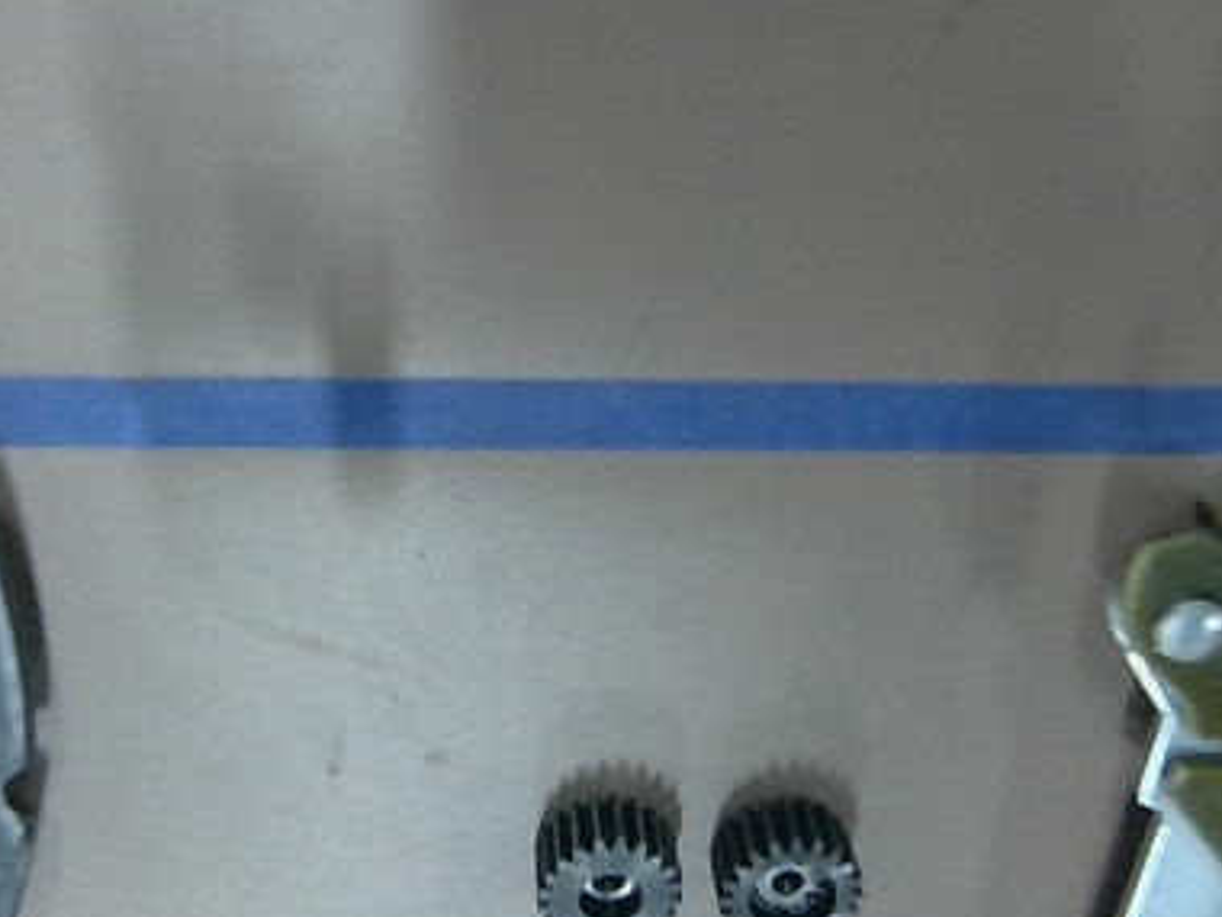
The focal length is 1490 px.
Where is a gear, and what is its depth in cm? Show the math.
Position in the image: (786, 863)
Endpoints: (715, 873), (860, 873)
Span in pixels = 860 − 715 = 145 px
Real span ≈ 2.1 cm
Depth = focal length × real span ÷ span in pixels = 1490 × 2.1 ÷ 145 = 21.6 cm
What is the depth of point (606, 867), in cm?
21.7
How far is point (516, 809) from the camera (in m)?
0.224
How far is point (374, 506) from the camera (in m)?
0.200
